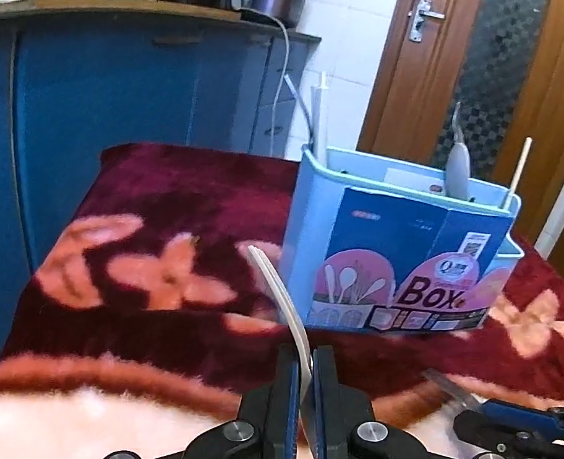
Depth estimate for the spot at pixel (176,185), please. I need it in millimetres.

413 mm

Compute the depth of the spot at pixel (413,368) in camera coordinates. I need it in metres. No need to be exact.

0.24 m

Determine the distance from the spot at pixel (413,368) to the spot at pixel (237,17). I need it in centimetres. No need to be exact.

88 cm

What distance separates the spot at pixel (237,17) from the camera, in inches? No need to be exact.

33 in

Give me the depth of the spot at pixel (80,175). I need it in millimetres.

594 mm

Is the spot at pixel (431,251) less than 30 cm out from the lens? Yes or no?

Yes

